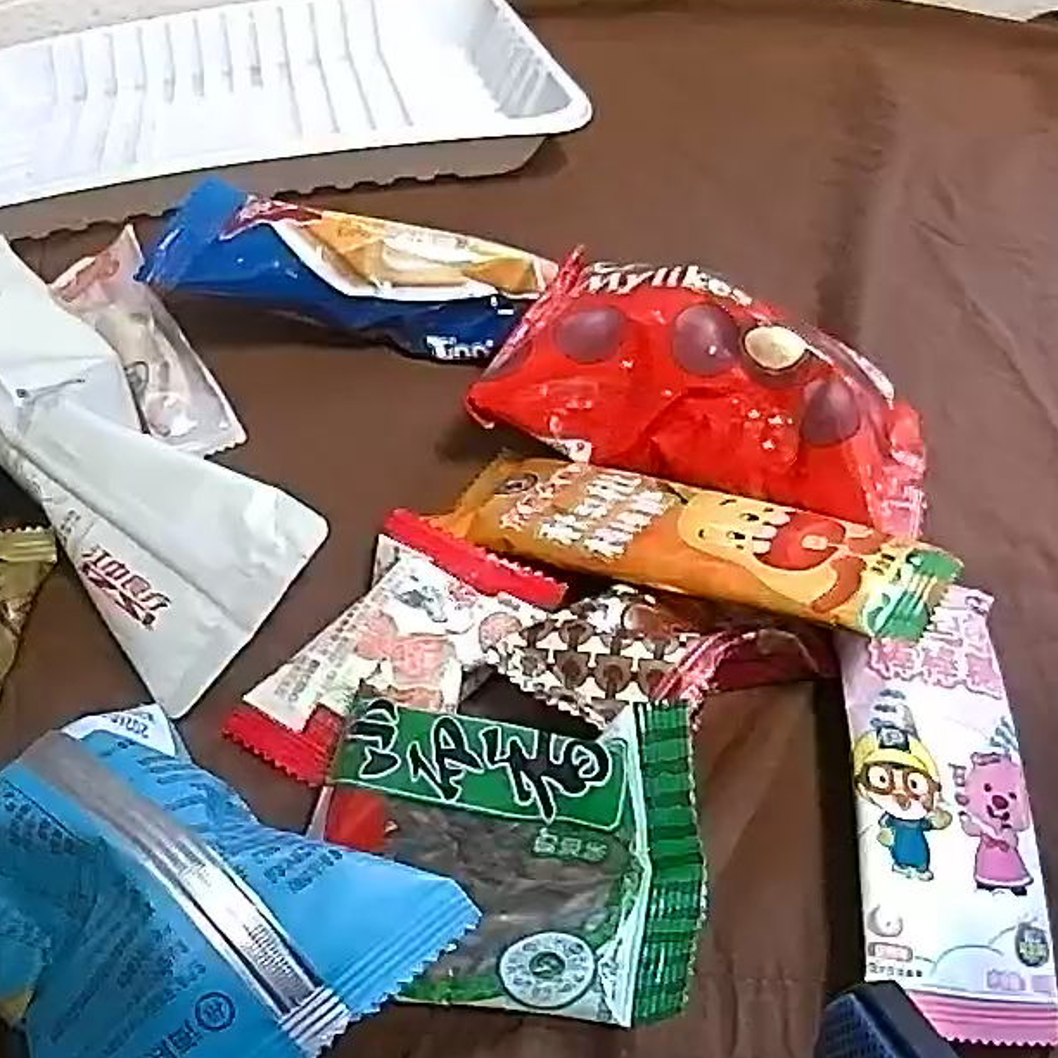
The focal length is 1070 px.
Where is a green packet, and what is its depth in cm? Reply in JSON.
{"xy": [552, 860], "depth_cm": 18.8}
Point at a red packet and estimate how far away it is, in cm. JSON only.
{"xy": [706, 382], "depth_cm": 24.2}
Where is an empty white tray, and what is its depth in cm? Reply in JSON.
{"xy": [237, 97], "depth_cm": 44.2}
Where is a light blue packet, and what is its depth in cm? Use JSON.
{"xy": [135, 930], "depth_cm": 15.9}
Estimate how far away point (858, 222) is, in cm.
34.8
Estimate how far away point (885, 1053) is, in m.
0.089
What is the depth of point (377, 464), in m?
0.282
